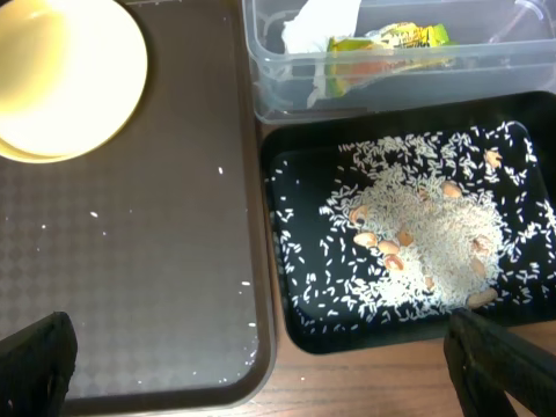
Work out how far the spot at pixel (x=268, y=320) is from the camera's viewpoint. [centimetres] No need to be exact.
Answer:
I'd say 32 centimetres.
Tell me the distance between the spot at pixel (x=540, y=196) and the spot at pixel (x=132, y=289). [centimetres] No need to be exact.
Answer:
Best guess: 38 centimetres.
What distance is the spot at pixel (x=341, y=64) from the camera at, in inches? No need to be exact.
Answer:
That's 11 inches.
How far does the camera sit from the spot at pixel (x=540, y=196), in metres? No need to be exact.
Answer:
That's 0.36 metres.
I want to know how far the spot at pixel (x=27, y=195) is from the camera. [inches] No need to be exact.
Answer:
I'd say 13 inches.
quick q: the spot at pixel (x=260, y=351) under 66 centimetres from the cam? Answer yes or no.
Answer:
yes
